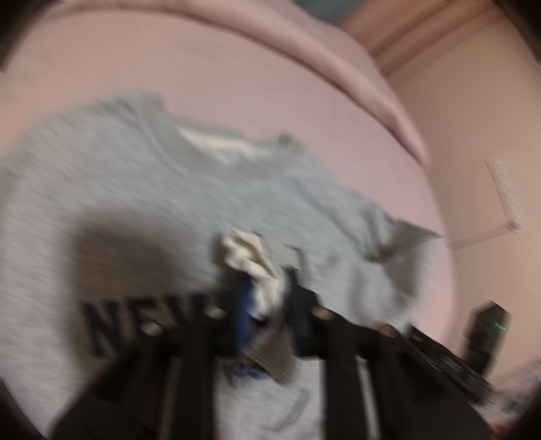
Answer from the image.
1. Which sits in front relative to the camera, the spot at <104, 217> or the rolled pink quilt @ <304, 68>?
The spot at <104, 217>.
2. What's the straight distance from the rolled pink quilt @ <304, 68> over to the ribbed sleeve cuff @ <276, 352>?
Somewhere around 47.9cm.
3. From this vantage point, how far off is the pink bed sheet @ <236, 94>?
It's about 20.3cm away.
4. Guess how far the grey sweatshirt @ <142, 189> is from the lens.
Roughly 11.3cm.
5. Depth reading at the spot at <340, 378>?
4.6cm, roughly.
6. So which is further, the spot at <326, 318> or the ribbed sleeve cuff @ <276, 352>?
The ribbed sleeve cuff @ <276, 352> is deeper.
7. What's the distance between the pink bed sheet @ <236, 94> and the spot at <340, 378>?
Around 25.4cm, point to point.
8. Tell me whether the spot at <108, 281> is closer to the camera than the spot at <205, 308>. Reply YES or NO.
YES.
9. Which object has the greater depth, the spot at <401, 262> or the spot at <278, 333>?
The spot at <401, 262> is the farther one.
